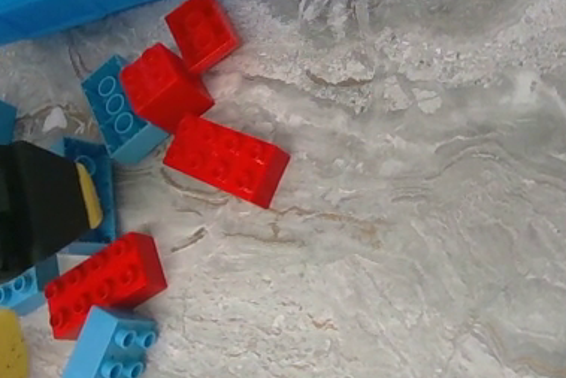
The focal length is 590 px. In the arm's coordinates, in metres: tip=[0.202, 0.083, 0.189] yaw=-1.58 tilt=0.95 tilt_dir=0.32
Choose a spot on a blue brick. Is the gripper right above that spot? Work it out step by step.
Blue brick: pixel (108, 362)
Going straight down, the gripper lands at: (486, 360)
Gap right in the image ~ -0.174 m
Gap up in the image ~ 0.003 m
Image right, in the arm's axes = (cos(yaw), sin(yaw)) = (cos(-1.58), sin(-1.58)) = (-0.009, -1.000)
Image up, in the arm's axes = (-sin(yaw), cos(yaw)) = (1.000, -0.009)
Move = gap right * image right + gap up * image up = -0.174 * (-0.009, -1.000) + 0.003 * (1.000, -0.009) = (0.005, 0.174) m
Target = tip + move = (0.202, 0.083) + (0.005, 0.174) = (0.207, 0.257) m
Length of the move = sqrt(0.005**2 + 0.174**2) = 0.174 m
Lined up (within 0.02 m)? 0.174 >= 0.02, so no
